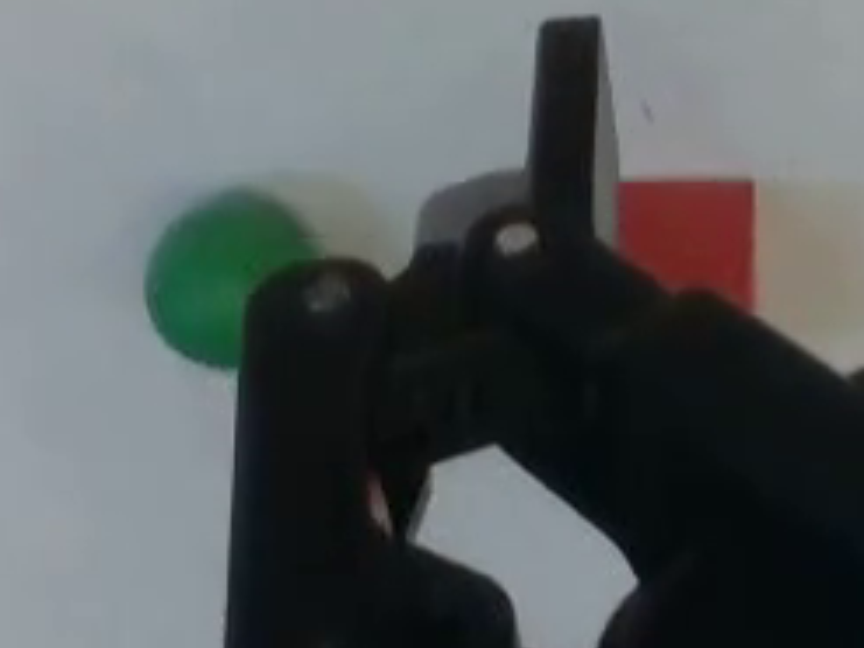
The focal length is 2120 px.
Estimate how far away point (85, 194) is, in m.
0.55
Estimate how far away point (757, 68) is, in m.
0.51
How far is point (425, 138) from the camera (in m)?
0.53
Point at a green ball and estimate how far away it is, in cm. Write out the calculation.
Location: (232, 239)
Edges: (169, 342), (270, 199)
Size in pixels = √((270 - 169)² + (342 - 199)²) = 175 px
Actual size ≈ 4.4 cm
Depth = focal length · actual size / size in pixels = 2120 · 4.4 / 175 = 53.3 cm
